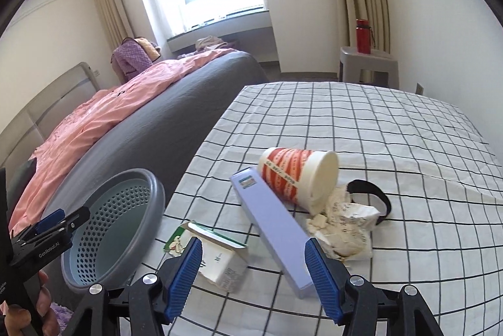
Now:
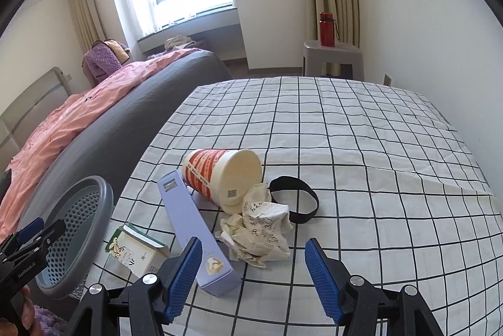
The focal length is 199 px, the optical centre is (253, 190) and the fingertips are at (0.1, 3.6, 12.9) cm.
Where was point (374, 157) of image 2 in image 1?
[427, 166]
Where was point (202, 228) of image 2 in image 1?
[292, 227]
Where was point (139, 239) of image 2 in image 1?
[212, 239]
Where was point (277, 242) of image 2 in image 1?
[366, 241]
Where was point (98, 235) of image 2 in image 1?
[149, 233]
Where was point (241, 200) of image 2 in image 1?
[323, 201]
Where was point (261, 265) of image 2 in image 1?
[346, 265]
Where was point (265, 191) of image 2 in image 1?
[345, 193]
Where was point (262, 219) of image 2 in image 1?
[357, 219]
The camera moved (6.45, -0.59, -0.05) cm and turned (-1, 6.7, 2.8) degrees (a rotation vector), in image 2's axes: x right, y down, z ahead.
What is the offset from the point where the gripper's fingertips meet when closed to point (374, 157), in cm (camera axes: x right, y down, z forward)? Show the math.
In image 1: (427, 166)
Lens distortion: too large to triangulate
Depth by eye ≈ 24.5 cm
Right of the camera ≈ 17.4 cm
Down from the camera ≈ -4.8 cm
Offset = (right, down, depth) - fingertips = (17.4, -4.8, 24.5) - (0.1, 3.6, 12.9) = (17.3, -8.4, 11.6) cm
Between the fingers? no
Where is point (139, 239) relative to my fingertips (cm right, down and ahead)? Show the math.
In image 1: (212, 239)
Lens distortion: too large to triangulate
Depth by eye ≈ 18.9 cm
Right of the camera ≈ -12.7 cm
Down from the camera ≈ 5.4 cm
Offset = (right, down, depth) - fingertips = (-12.7, 5.4, 18.9) - (0.1, 3.6, 12.9) = (-12.8, 1.8, 6.0) cm
Between the fingers? no
